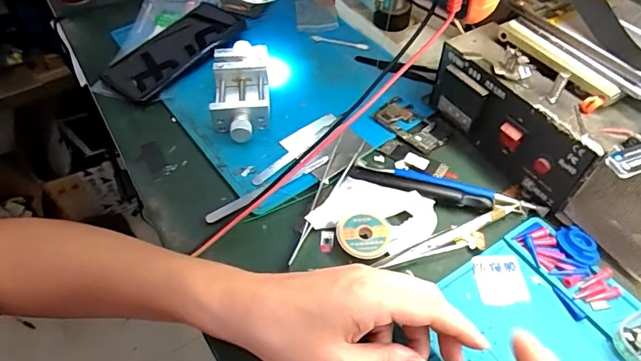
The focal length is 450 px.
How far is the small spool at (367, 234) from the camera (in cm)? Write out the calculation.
Endpoints: (336, 236), (391, 236)
Actual size: about 4.5 cm
Apparent size = 391 - 336 = 55 px
Distance = focal length * actual size / apparent size = 450 * 4.5 / 55 = 36.8 cm
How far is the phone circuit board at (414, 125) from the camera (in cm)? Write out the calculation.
Endpoints: (383, 104), (441, 146)
Actual size: about 7.3 cm
Apparent size = sqrt((441 - 383)^2 + (146 - 104)^2) = 72 px
Distance = focal length * actual size / apparent size = 450 * 7.3 / 72 = 45.6 cm
